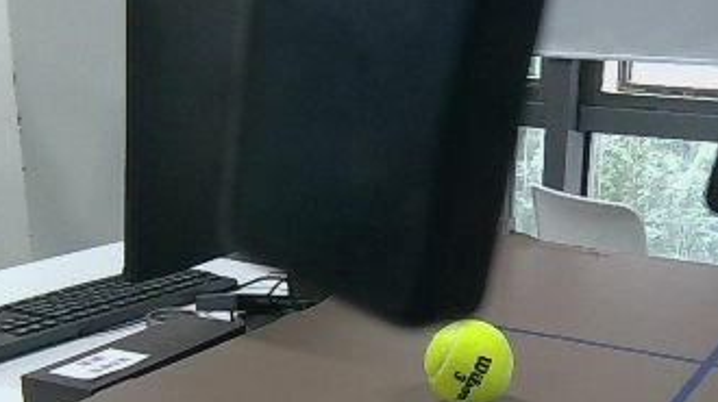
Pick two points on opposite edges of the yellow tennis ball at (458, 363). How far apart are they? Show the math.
True size ≈ 6.6 cm
Edge pixels: (425, 363), (512, 363)
Size in pixels = 512 − 425 = 87 px
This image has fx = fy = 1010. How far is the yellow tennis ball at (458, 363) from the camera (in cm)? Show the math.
Distance from the camera = focal length × true size ÷ size in pixels = 1010 × 6.6 ÷ 87 = 76.6 cm
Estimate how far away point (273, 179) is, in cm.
8.0
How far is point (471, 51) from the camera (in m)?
0.070
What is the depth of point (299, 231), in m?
0.081
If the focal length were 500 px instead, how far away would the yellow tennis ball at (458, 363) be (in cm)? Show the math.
Distance from the camera = focal length × true size ÷ size in pixels = 500 × 6.6 ÷ 87 = 37.9 cm
